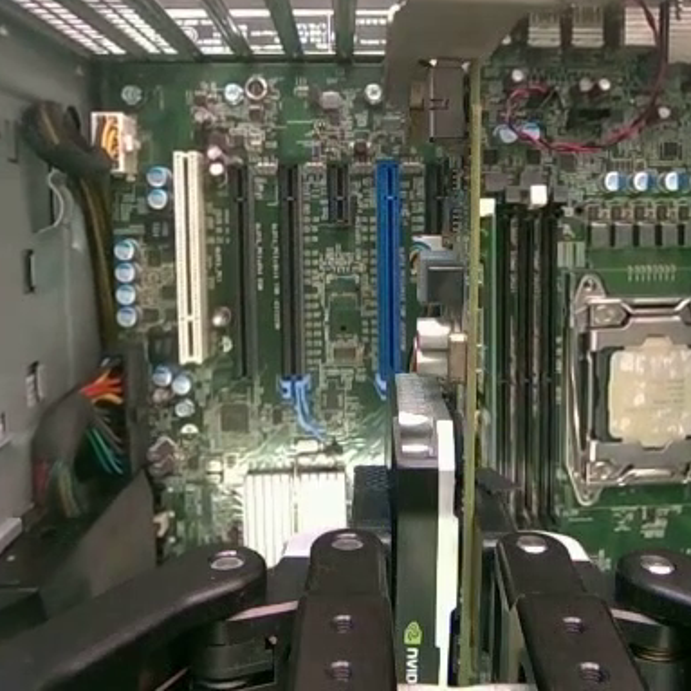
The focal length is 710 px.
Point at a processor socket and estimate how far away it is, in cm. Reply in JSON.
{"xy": [657, 385], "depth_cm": 30.8}
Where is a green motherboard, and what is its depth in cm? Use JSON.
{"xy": [323, 294], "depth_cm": 30.3}
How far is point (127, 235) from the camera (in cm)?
29.4
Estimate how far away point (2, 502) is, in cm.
21.7
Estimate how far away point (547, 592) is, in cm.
9.2
